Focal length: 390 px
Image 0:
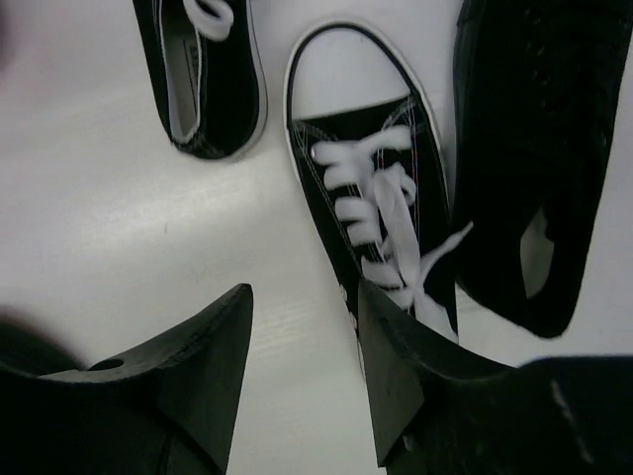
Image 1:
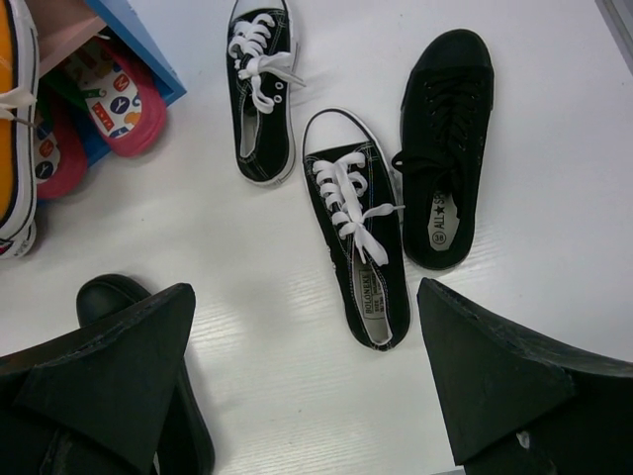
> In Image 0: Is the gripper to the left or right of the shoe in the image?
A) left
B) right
B
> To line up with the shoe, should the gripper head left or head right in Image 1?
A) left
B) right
B
